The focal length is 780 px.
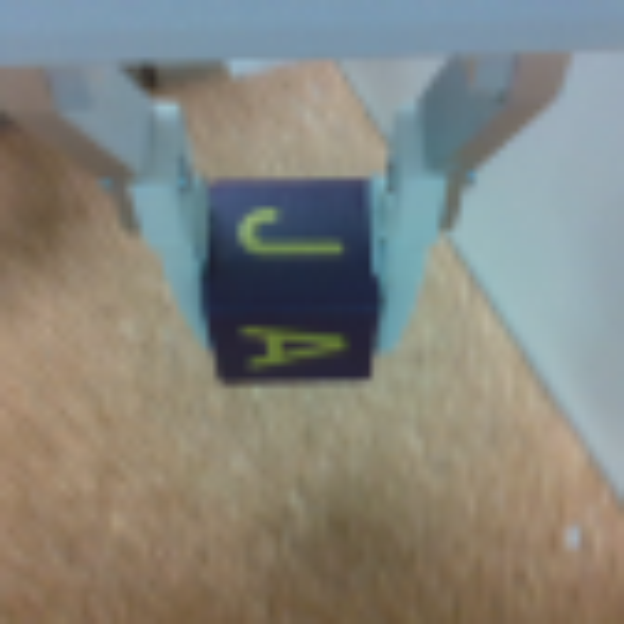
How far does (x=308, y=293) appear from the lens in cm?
15.7

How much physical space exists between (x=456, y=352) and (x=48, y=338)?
0.157 meters

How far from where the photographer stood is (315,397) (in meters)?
0.292

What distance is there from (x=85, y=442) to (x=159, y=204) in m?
0.164

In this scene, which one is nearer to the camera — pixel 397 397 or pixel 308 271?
pixel 308 271

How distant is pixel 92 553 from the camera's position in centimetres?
25.9

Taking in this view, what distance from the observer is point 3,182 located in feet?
1.123

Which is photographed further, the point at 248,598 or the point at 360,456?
the point at 360,456

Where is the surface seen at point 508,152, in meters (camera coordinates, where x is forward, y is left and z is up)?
(0.358, -0.086, 0.074)

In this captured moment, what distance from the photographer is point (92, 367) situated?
0.295 m

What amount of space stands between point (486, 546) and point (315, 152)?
18.8 cm

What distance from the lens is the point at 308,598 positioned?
9.99 inches

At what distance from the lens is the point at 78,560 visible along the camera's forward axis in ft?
0.846

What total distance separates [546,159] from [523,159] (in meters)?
0.011

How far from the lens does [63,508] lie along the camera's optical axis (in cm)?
26.6

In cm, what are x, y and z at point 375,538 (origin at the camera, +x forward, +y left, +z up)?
(26.4, -1.9, -7.6)

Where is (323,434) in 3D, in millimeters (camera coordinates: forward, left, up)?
(284, -1, -44)

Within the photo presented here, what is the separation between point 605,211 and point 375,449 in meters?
0.157

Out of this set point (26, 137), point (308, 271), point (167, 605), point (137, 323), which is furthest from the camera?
point (26, 137)

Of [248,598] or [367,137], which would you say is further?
[367,137]

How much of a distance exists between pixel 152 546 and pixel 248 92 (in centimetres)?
21.8

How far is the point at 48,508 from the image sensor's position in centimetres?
26.6

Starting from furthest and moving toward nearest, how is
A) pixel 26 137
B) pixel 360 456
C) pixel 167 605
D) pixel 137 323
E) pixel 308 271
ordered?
pixel 26 137
pixel 137 323
pixel 360 456
pixel 167 605
pixel 308 271
